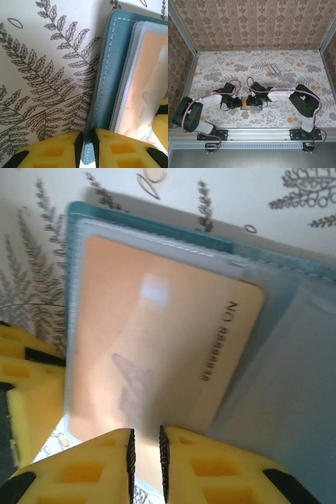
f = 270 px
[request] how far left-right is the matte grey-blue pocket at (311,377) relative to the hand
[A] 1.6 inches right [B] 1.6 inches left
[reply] A
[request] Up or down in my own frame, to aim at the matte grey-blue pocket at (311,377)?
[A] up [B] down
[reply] A
